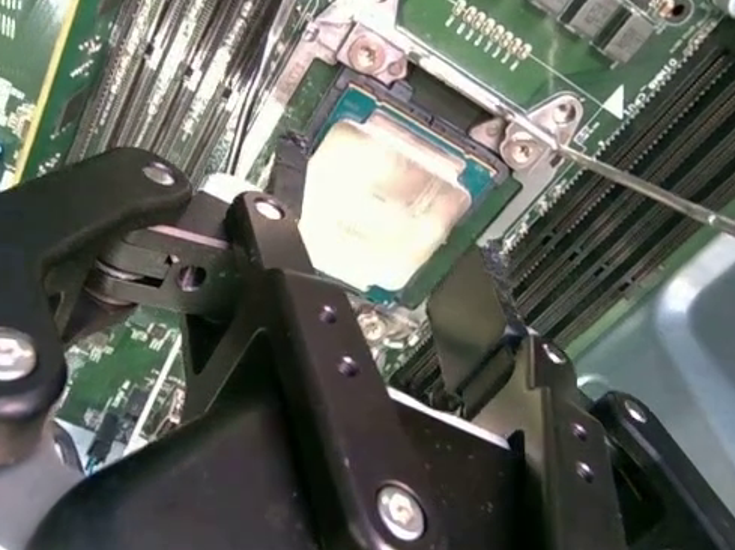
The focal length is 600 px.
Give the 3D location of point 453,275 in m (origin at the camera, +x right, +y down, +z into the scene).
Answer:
(0.022, 0.000, 0.153)

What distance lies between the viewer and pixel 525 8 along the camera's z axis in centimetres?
13.7

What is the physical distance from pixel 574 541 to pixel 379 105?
0.350ft

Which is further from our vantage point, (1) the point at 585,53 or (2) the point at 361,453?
(1) the point at 585,53

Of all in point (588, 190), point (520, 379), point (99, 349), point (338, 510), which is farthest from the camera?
point (99, 349)

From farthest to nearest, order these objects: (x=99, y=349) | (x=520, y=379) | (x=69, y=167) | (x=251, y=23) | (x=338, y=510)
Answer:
(x=99, y=349) > (x=251, y=23) > (x=520, y=379) > (x=69, y=167) > (x=338, y=510)

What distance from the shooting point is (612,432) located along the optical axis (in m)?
0.111

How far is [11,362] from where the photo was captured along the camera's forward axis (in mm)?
59

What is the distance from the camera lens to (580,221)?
0.563 ft

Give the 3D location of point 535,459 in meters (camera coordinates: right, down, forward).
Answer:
(0.024, 0.026, 0.087)

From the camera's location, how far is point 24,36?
139 millimetres

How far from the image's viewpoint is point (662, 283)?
0.603 feet

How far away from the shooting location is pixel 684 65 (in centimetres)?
14.6

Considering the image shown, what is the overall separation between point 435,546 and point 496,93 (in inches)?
4.59

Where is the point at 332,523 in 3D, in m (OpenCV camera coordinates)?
(-0.004, 0.025, 0.061)

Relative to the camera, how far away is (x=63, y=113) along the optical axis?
0.425 feet

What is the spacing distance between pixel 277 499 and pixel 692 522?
6.9 centimetres

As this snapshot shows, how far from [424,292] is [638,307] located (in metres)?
0.067

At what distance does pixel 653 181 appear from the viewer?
16.3 cm

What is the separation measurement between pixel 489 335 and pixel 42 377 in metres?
0.092

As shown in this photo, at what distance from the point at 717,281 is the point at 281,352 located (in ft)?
0.481

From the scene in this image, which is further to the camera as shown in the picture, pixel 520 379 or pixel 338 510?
pixel 520 379

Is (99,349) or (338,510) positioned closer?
(338,510)
